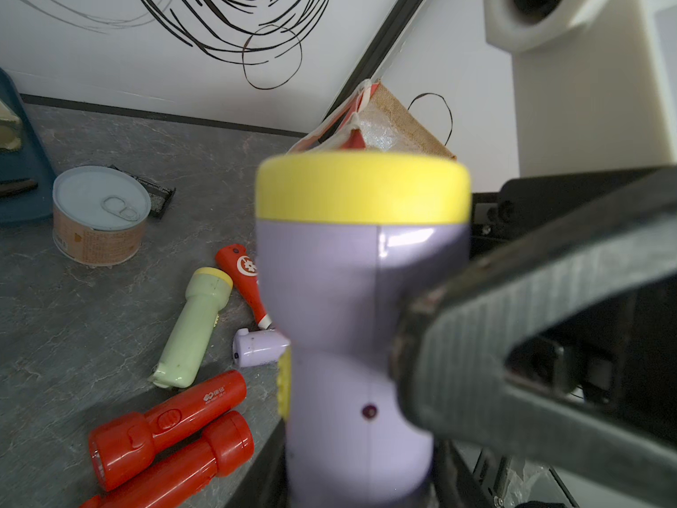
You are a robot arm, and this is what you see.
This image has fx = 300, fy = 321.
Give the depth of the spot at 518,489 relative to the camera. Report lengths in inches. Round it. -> Approx. 20 in
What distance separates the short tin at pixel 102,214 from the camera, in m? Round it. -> Approx. 0.30 m
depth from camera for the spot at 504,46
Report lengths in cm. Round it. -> Approx. 10 cm
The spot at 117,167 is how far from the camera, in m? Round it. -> Approx. 0.41 m
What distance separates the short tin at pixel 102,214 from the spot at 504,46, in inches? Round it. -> Approx. 14 in
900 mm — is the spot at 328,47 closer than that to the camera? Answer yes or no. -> Yes
